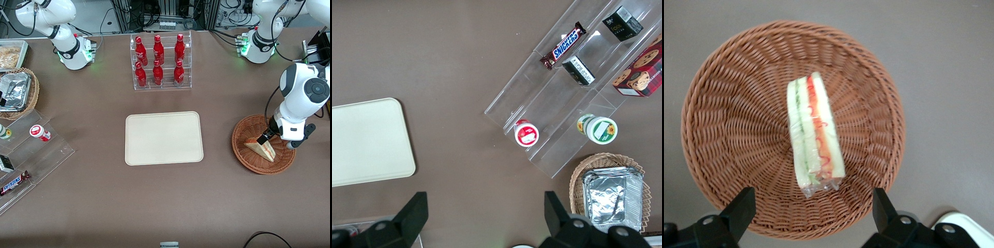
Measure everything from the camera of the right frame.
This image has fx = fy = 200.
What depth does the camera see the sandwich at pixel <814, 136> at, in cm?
21.2
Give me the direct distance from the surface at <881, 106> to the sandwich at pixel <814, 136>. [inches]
4.4
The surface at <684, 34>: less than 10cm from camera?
no
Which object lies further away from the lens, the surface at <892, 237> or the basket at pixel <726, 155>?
basket at pixel <726, 155>
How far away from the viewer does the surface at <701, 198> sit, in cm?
32.4
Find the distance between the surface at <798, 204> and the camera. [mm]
314
